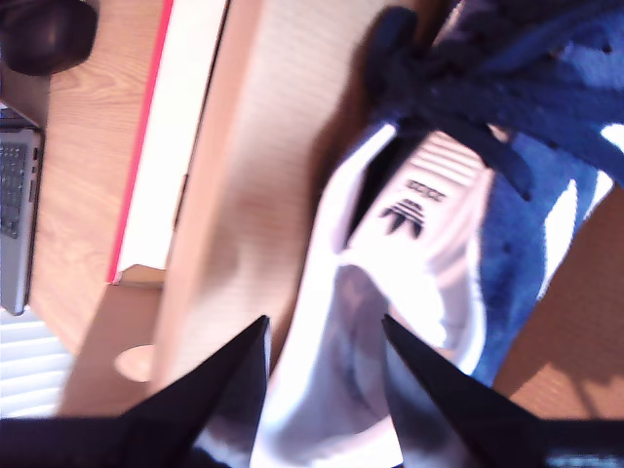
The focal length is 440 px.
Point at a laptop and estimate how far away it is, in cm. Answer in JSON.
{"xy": [15, 215], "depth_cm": 55.1}
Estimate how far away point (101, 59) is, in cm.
45.5
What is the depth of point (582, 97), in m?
0.115
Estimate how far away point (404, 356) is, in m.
0.104
